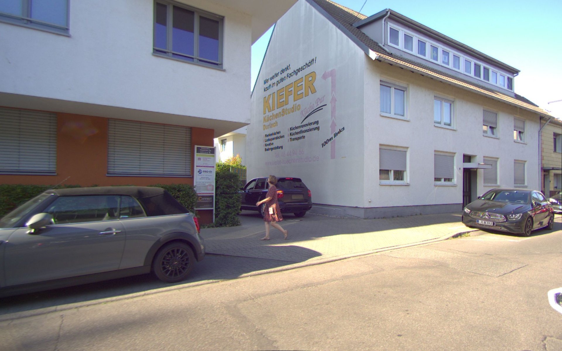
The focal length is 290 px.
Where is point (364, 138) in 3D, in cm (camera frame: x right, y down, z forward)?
(326, -150, 1150)

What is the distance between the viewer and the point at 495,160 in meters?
17.4

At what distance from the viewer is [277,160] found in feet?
56.2

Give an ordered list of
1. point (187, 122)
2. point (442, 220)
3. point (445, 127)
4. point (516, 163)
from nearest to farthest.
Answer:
1. point (187, 122)
2. point (442, 220)
3. point (445, 127)
4. point (516, 163)

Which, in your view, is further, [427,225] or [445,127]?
[445,127]

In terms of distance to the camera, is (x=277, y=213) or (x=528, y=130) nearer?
(x=277, y=213)

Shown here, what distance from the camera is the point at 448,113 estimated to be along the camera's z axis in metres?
15.2

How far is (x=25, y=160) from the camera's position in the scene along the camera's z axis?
7300 mm

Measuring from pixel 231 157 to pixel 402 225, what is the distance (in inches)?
835

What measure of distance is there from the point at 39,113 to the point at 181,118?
349cm

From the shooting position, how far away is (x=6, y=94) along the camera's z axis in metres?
6.75

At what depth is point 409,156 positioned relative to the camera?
511 inches

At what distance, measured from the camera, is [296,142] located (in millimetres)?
15401

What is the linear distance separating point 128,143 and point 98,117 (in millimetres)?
968

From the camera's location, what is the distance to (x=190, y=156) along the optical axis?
928 cm

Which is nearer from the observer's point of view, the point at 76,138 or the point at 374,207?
the point at 76,138

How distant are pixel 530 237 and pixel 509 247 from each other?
1.91 meters

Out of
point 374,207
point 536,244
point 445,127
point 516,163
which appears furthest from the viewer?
point 516,163

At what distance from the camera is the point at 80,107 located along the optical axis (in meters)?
7.73

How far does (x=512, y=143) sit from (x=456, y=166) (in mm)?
6847

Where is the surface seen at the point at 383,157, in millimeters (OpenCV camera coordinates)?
(4304, -843, 12299)

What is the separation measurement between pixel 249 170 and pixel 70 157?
13126mm

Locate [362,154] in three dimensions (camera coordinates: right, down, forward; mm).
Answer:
(3149, -903, 11441)
